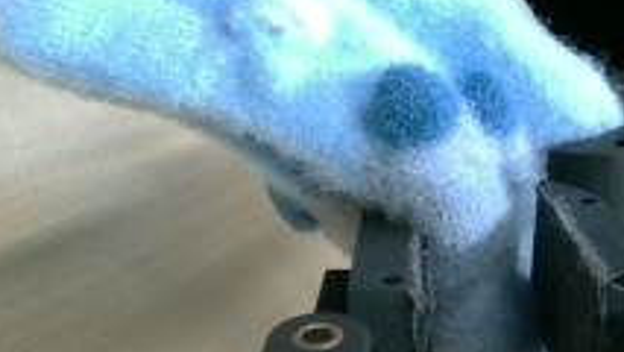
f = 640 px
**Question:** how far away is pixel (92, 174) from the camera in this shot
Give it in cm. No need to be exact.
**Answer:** Maybe 17 cm.

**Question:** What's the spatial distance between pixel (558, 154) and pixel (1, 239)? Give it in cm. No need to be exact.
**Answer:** ~12 cm

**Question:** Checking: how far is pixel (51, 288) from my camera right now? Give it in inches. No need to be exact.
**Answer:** That's 6 in.

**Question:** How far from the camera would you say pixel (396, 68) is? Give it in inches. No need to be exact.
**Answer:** The depth is 4 in.

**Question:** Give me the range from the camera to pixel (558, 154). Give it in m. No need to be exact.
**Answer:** I'd estimate 0.10 m.

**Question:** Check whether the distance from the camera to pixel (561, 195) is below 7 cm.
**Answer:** no

